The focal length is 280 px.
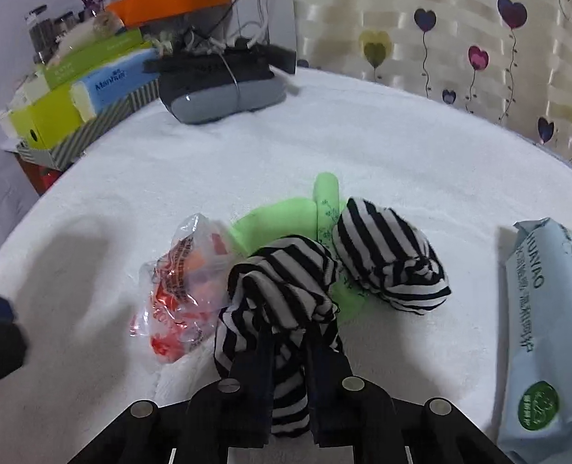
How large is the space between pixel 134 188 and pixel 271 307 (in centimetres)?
18.1

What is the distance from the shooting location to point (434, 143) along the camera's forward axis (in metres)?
0.25

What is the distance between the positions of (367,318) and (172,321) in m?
0.10

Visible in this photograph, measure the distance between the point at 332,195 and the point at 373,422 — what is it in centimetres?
13.7

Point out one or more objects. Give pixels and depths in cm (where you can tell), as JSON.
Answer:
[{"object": "black-and-white striped cloth", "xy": [283, 282], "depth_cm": 11.2}, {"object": "orange tray", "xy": [168, 2]}, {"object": "heart-patterned curtain", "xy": [495, 43]}, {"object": "white towel-covered table", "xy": [403, 158], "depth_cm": 23.0}]

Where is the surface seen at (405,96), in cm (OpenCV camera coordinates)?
(15.7, -18.5, 32.4)

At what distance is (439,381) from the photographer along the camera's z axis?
11.0 centimetres

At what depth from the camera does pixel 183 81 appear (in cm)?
25.6

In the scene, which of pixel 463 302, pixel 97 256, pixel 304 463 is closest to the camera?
pixel 304 463

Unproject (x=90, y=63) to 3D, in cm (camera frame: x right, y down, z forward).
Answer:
(-31.0, -28.1, 31.2)

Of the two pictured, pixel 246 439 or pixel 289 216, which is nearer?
pixel 246 439

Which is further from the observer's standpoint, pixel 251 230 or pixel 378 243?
pixel 251 230

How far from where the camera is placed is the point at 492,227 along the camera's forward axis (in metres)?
0.18

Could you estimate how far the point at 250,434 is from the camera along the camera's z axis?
0.06 meters

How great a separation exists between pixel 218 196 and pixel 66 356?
6.02 inches

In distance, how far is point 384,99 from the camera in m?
0.32

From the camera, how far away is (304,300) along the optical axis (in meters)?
0.11

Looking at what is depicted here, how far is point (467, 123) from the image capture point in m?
0.29
